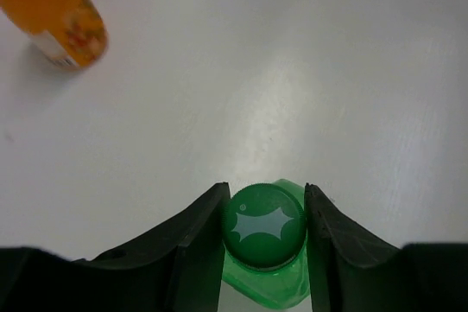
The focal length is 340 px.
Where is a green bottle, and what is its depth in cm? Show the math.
Pixel: (263, 223)
Endpoints: (226, 247), (305, 243)
Span in pixels = √((305 − 226)² + (247 − 243)²) = 79 px
True span ≈ 2.8 cm
Distance from the camera = focal length × true span ÷ span in pixels = 340 × 2.8 ÷ 79 = 12.1 cm
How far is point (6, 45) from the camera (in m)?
0.32
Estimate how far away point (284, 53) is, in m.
0.35
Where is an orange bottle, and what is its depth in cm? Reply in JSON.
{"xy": [45, 0], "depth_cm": 25.0}
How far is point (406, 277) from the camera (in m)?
0.04
